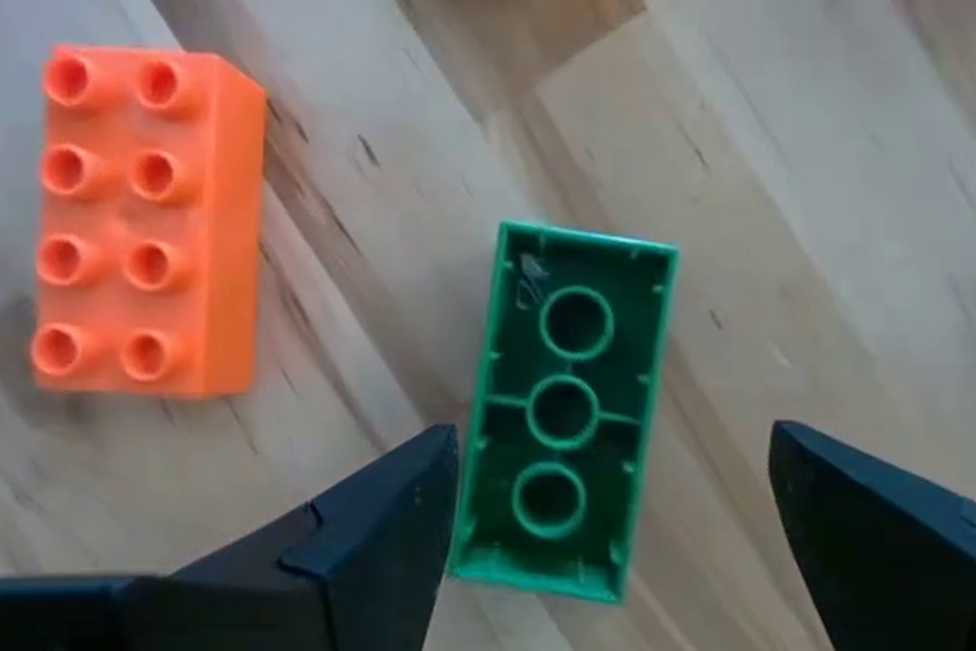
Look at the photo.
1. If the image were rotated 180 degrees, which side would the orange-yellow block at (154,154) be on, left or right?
Right.
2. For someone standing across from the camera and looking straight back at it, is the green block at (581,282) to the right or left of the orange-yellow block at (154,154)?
Left.
